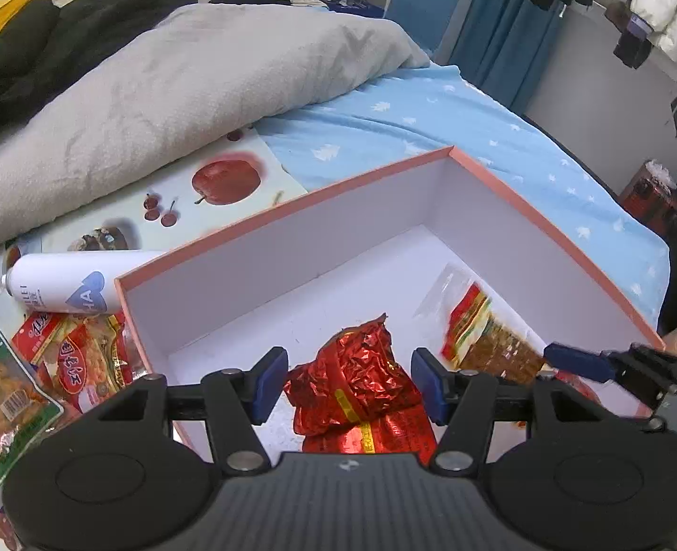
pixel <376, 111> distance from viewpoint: 57.7 cm.
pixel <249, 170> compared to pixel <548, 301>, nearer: Pixel <548, 301>.
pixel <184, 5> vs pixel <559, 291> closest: Pixel <559, 291>.
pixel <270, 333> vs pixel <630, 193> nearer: Pixel <270, 333>.
